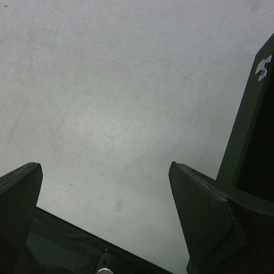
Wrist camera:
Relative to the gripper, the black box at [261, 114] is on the right.
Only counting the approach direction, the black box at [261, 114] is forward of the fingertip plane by 5 in.
